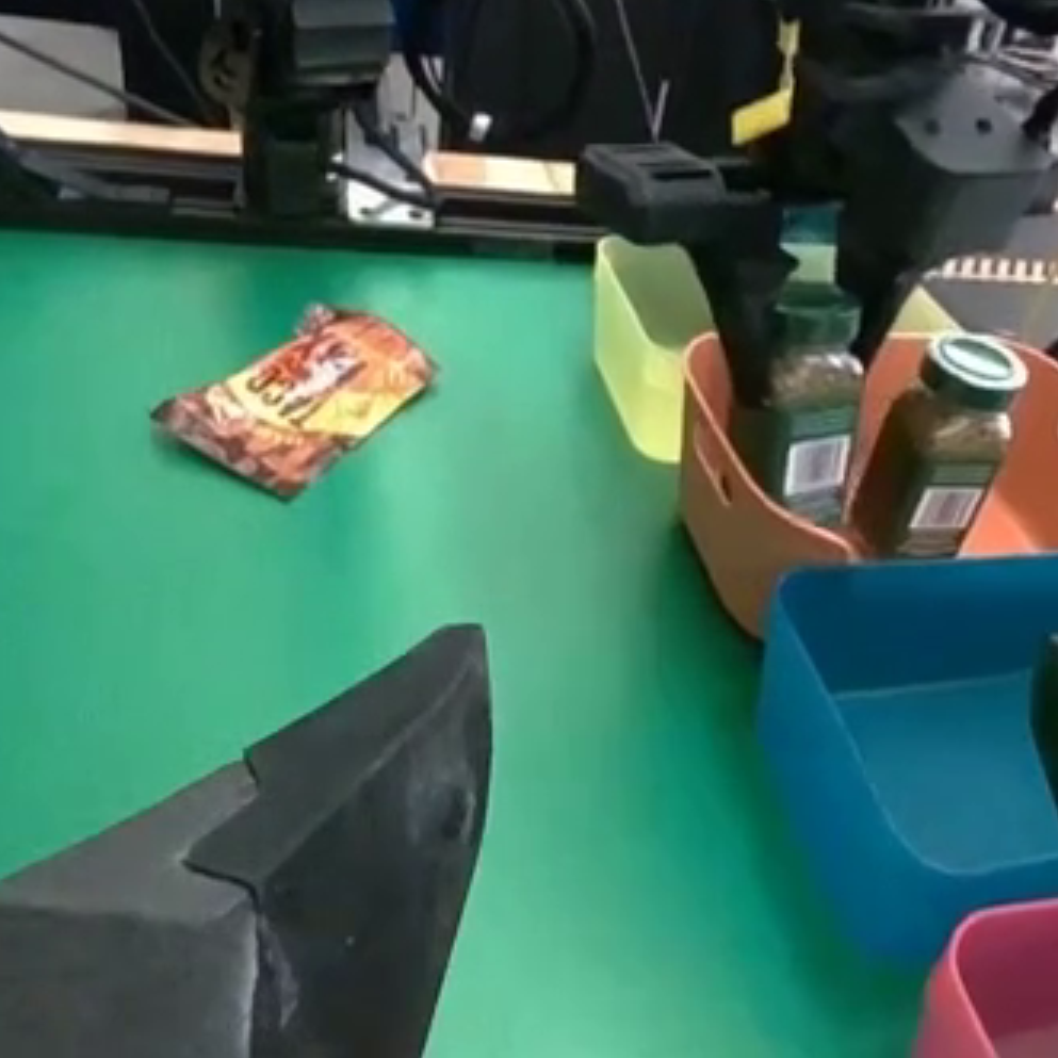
with the blue bin located at (906, 644) as reference, is the brown crinkly sachet up or down in the image
=> up
In the image, to move the blue bin located at (906, 644) to the jar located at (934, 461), is the direction down or up?
=> up
Given that the brown crinkly sachet won't move, must the jar go left or right to reach it?
=> left
If the blue bin located at (906, 644) were picked up and set down at the brown crinkly sachet, which way would it have moved across the image: left or right?
=> left
Would you say the brown crinkly sachet is narrower than 10 cm? True or false?
=> true
